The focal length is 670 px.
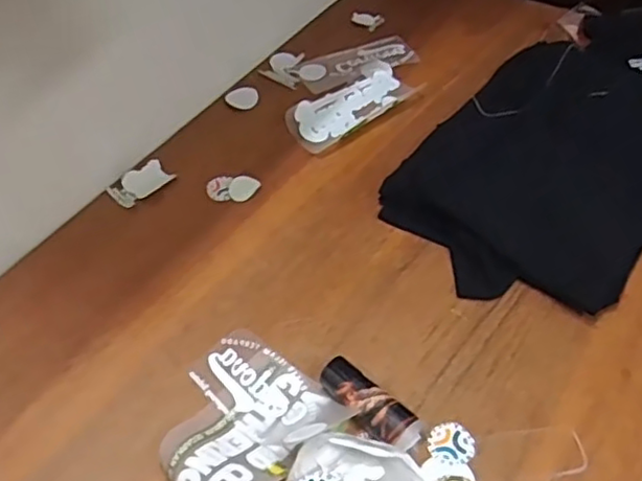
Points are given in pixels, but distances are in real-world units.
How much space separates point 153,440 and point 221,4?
33.46 inches

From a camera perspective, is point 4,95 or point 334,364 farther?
point 4,95

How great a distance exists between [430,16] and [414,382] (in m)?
0.918

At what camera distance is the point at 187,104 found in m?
1.276

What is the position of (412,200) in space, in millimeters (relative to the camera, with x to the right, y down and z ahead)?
(142, -62, 1033)

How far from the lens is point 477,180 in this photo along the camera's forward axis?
40.63 inches

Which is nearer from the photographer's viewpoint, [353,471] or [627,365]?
[353,471]

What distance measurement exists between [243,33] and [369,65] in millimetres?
263

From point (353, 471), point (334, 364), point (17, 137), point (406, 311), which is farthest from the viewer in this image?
point (17, 137)

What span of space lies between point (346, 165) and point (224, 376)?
1.493 ft

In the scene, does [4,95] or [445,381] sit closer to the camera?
[445,381]

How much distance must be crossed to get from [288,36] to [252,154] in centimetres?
37.5

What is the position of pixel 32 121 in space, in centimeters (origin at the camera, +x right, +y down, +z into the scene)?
(-45.9, -18.9, 106.4)

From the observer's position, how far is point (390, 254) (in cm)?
102.2

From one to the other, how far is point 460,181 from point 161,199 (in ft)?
1.621

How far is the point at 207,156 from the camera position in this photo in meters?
1.188

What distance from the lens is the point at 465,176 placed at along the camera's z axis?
103.3cm

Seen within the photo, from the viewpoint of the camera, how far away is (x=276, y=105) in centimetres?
128.2

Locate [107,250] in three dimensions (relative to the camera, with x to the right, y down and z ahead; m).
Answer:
(-0.339, 0.016, 1.059)

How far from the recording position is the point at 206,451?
2.579 feet

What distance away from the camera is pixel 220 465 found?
758mm

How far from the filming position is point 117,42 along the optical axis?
114.2 cm

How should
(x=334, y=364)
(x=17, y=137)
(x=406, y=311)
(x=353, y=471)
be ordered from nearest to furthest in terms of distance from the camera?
(x=353, y=471)
(x=334, y=364)
(x=406, y=311)
(x=17, y=137)
